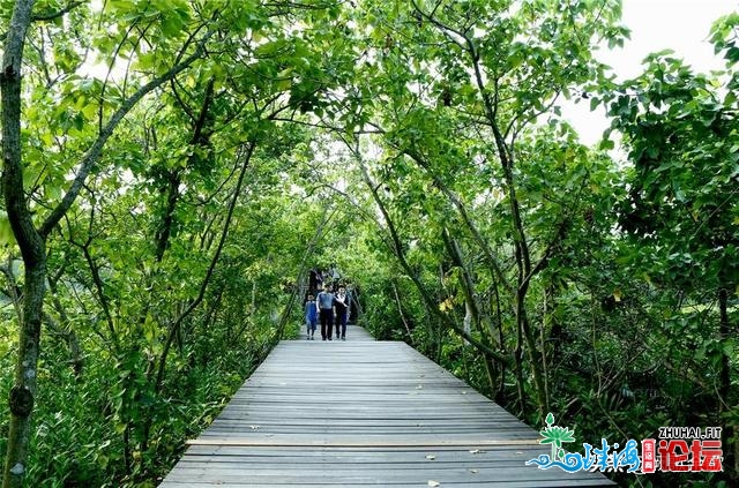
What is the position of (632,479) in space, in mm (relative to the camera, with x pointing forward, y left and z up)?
(4645, -2395, -2148)

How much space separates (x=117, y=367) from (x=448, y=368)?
267 inches

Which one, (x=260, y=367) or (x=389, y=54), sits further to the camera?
(x=260, y=367)

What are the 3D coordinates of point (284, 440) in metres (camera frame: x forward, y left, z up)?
(4.12, 0.69, -1.59)

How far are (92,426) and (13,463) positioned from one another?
397 cm

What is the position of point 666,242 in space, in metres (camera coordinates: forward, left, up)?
(3.15, -1.84, 0.01)

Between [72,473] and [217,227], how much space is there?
3806 millimetres

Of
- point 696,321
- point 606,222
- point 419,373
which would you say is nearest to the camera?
point 696,321

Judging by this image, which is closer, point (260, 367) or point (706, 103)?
point (706, 103)

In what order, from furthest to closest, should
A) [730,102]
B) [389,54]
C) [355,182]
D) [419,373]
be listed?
[355,182]
[419,373]
[389,54]
[730,102]

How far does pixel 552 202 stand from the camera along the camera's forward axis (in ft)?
12.0

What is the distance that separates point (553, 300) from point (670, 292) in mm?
1211

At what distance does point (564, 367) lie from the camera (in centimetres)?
644

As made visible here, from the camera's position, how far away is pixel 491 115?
13.1 feet

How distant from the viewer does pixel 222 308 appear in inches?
387

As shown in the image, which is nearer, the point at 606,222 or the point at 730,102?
the point at 730,102

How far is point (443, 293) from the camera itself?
9.87m

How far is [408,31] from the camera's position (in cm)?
430

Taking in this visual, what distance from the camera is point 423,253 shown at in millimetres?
6879

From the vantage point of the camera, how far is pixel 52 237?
415 centimetres

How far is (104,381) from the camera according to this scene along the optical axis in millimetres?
6234

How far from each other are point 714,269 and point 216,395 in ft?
20.1

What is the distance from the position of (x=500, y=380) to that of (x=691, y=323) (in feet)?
11.9
